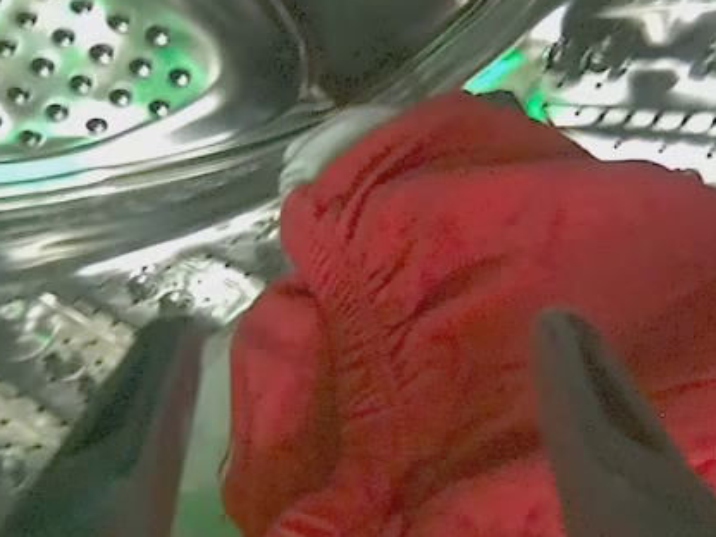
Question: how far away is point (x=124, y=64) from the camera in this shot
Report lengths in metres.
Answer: I'd say 0.355 m.

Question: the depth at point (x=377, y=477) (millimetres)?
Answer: Looks like 169 mm.

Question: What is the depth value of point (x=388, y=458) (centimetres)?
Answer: The depth is 17.1 cm.

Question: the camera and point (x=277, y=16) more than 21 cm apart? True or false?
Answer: True.

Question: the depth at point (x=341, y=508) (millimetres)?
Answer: I'd estimate 165 mm.

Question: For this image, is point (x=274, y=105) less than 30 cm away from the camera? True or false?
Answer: False.

